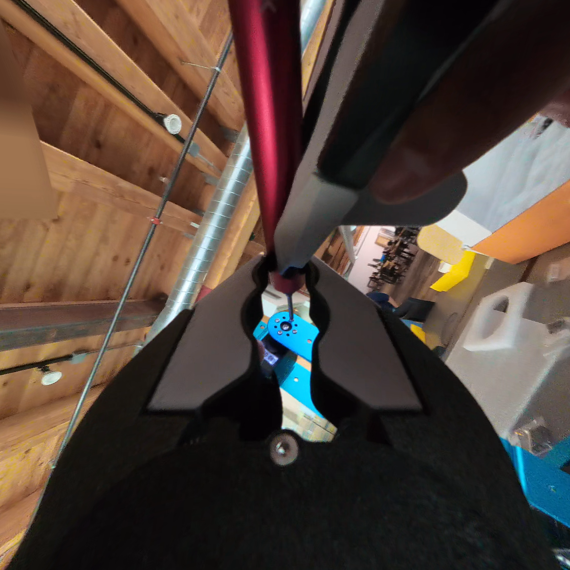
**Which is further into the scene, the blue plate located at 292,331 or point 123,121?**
Point 123,121.

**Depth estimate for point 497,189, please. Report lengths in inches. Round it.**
22in.

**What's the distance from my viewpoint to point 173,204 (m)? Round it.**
2.44m.

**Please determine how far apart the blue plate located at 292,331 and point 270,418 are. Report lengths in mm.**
61mm.

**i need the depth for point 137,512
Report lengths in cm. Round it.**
4cm.

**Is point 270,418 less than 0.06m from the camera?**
No.

